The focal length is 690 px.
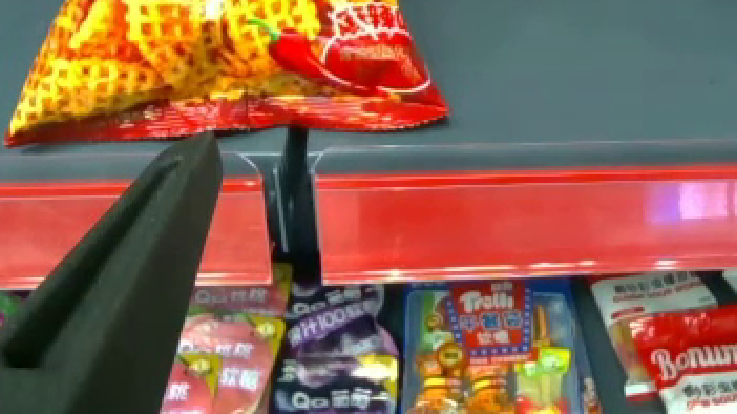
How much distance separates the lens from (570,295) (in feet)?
1.833

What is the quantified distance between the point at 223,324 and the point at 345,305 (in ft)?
0.314

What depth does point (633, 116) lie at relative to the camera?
0.223 meters

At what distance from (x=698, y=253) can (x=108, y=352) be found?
0.622 ft

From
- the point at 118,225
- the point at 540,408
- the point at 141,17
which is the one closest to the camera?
the point at 118,225

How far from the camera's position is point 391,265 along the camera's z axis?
0.734ft

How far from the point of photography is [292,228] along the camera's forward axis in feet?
0.749

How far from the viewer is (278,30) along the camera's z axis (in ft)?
0.673

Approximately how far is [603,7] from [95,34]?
7.41 inches

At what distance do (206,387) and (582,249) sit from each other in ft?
1.250

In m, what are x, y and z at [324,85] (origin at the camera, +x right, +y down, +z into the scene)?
(-0.013, -0.038, 0.218)

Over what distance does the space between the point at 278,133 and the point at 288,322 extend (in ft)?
1.187

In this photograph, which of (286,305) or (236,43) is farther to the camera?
(286,305)

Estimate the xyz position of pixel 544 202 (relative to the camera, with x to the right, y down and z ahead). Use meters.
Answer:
(0.055, -0.001, 0.212)

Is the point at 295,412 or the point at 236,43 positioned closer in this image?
the point at 236,43

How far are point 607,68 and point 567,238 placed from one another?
0.230 ft

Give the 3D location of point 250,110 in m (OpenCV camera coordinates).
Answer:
(-0.036, -0.031, 0.226)

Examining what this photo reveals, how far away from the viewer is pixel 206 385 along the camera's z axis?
1.737ft

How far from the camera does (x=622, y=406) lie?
512mm

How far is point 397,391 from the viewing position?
0.520 meters

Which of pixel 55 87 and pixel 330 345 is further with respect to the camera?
pixel 330 345

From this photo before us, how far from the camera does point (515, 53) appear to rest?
25.3 centimetres

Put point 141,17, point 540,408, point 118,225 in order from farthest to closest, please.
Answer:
point 540,408 → point 141,17 → point 118,225
